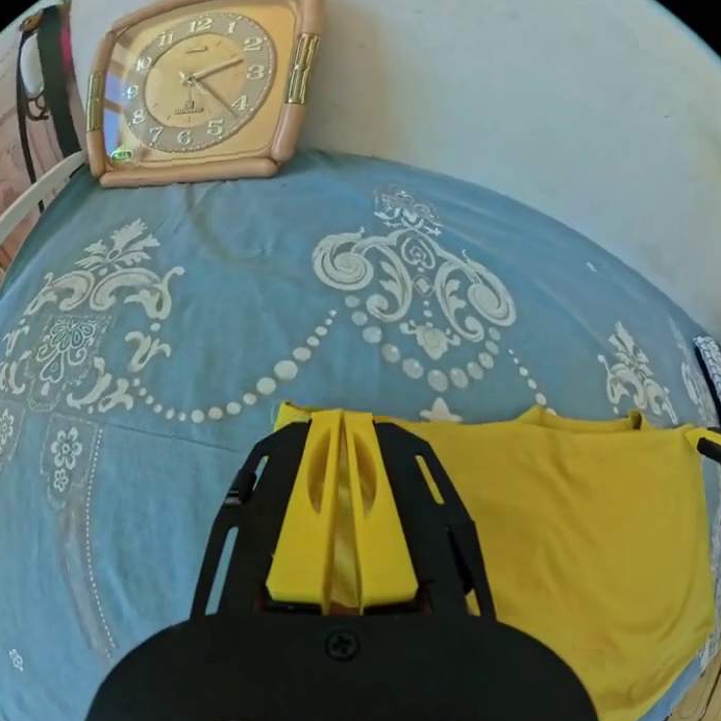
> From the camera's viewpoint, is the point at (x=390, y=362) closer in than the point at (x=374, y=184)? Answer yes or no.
Yes
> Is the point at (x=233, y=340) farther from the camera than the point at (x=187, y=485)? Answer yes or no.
Yes
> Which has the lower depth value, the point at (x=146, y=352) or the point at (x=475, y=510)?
The point at (x=475, y=510)
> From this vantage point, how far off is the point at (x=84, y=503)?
17.7 centimeters
